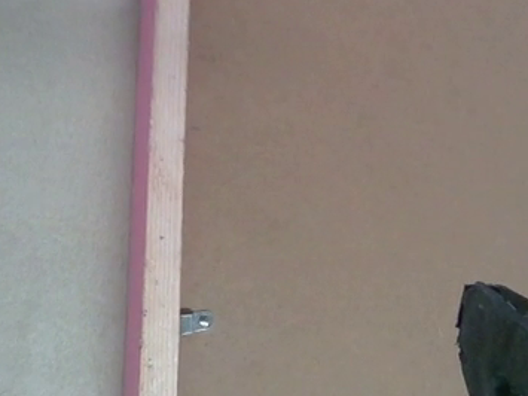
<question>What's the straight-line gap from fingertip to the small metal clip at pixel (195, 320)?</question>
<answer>approx. 5.7 inches</answer>
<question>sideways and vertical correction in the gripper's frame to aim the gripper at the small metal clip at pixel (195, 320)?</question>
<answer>0.3 inches left; 4.1 inches down</answer>
